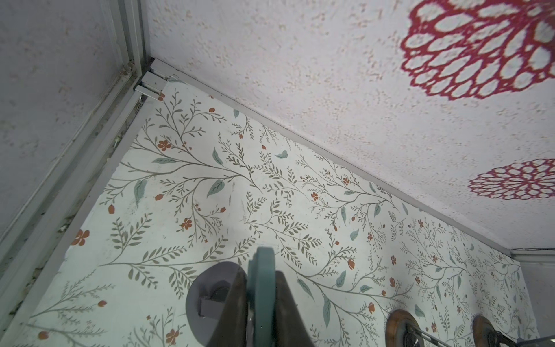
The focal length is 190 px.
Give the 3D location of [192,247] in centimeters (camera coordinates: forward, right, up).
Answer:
(24.8, -8.8, -9.1)

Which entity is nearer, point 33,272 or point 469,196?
point 33,272

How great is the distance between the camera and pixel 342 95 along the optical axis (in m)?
0.31

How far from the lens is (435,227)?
484 millimetres

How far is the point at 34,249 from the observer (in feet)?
0.68

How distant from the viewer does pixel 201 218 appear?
0.26m

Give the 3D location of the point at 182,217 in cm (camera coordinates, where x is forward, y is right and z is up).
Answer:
(25.4, -10.3, -5.5)

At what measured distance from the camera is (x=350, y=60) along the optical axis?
0.859 feet

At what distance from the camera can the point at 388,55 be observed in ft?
0.81

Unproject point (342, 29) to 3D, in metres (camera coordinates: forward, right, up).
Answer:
(0.233, 0.098, 0.159)

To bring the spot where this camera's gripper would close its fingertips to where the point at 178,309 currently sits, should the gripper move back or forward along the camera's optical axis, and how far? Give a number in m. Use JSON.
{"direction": "forward", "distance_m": 0.130}

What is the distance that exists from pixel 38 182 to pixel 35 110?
0.09 meters

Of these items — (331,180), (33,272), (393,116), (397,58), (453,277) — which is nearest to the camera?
(33,272)

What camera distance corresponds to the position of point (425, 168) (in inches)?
16.54

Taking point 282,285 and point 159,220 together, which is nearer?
point 282,285

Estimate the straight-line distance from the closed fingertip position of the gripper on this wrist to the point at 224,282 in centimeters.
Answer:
18.3

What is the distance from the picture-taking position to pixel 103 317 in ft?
0.65

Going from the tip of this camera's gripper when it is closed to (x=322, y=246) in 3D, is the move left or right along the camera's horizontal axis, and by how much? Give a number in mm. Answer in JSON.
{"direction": "right", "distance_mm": 105}

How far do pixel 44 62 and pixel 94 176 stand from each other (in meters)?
0.12

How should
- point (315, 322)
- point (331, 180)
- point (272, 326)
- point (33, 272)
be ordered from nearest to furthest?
1. point (272, 326)
2. point (33, 272)
3. point (315, 322)
4. point (331, 180)

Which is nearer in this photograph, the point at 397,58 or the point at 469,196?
the point at 397,58

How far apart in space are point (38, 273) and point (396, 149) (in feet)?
1.82

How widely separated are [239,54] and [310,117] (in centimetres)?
16.2

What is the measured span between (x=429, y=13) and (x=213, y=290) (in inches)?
14.94

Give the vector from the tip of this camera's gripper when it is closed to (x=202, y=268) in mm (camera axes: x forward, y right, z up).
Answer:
(152, -74, -64)

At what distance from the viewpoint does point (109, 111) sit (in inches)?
11.18

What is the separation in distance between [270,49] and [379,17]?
13.2 centimetres
